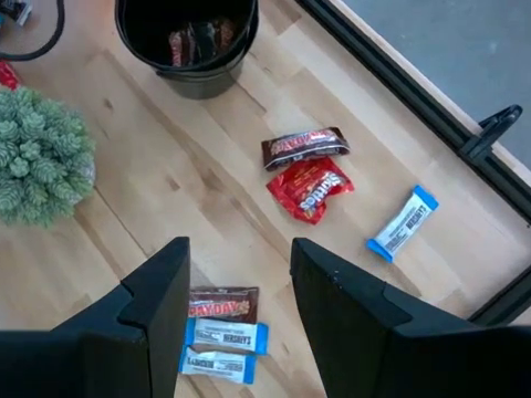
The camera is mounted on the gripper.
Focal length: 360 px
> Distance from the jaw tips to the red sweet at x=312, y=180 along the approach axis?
To be level with the red sweet at x=312, y=180, the gripper must still advance 30.5 centimeters.
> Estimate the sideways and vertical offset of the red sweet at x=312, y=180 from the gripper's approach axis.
The alignment correction needed for the red sweet at x=312, y=180 in the end effector's frame is 10.2 centimeters to the right and 7.5 centimeters down.
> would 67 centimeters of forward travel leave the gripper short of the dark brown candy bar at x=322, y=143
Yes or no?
no
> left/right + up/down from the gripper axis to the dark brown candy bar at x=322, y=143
The sideways and vertical offset from the gripper's axis to the dark brown candy bar at x=322, y=143 is 11.1 centimeters to the right and 3.2 centimeters down.
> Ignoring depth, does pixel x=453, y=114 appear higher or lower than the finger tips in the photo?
In the photo, pixel x=453, y=114 appears higher than the finger tips.
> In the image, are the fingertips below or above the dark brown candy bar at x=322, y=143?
The fingertips appear below the dark brown candy bar at x=322, y=143 in the image.
